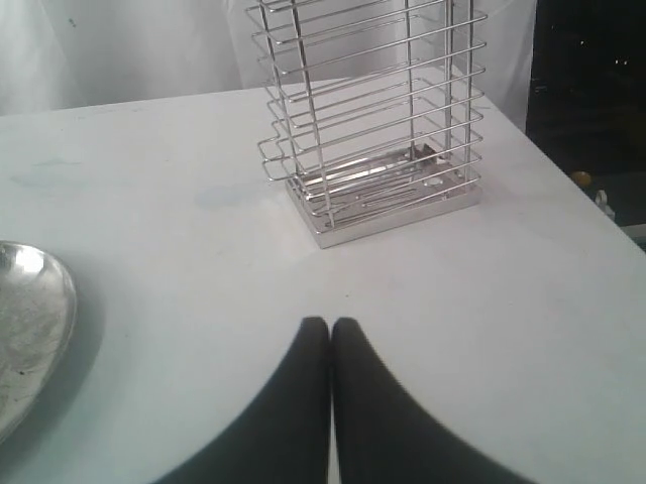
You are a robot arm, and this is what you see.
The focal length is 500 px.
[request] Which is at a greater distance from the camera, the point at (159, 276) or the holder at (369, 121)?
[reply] holder at (369, 121)
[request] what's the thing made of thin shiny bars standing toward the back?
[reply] it's a metal wire rack.
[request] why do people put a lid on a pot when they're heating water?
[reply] a lid traps the heat and steam, so the water boils faster.
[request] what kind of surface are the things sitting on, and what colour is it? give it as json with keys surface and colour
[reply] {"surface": "tabletop", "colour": "white"}
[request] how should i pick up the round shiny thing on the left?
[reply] grip it gently by the rim and keep it level so it doesn't slip or tip.
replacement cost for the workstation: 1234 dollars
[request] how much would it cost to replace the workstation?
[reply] it would cost 1234 dollars to replace the workstation.
